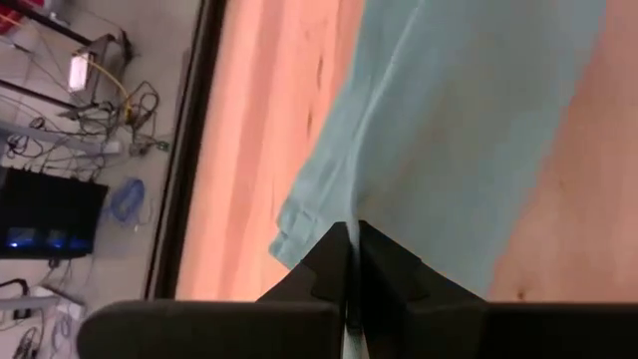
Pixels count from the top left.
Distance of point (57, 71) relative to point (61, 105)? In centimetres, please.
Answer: The distance is about 60.5 cm.
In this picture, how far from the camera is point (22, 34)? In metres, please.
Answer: About 3.275 m from the camera.
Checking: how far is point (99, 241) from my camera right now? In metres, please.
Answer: The depth is 2.000 m.
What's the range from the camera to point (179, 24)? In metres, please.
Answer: Close to 2.069 m.
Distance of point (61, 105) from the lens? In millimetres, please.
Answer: Approximately 2349 mm.
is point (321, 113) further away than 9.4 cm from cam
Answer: Yes
